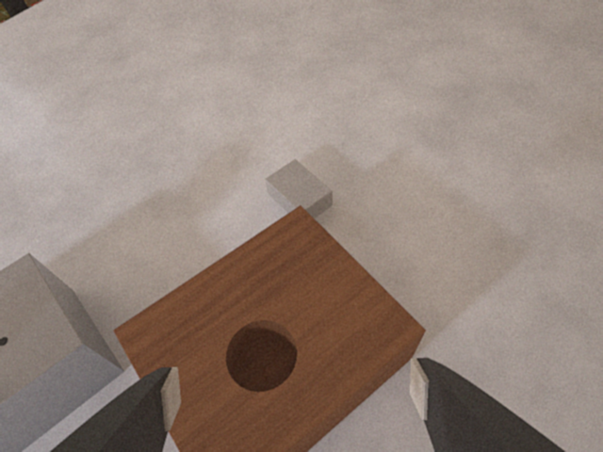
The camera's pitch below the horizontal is 56°.
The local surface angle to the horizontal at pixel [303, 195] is 0°.
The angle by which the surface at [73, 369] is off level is 90°.
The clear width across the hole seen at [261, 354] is 3.8cm.
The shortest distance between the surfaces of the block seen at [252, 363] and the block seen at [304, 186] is 1.7cm.
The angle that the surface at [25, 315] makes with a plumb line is 90°.
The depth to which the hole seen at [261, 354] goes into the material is 2.7cm.
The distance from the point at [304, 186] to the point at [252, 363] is 14.0cm.
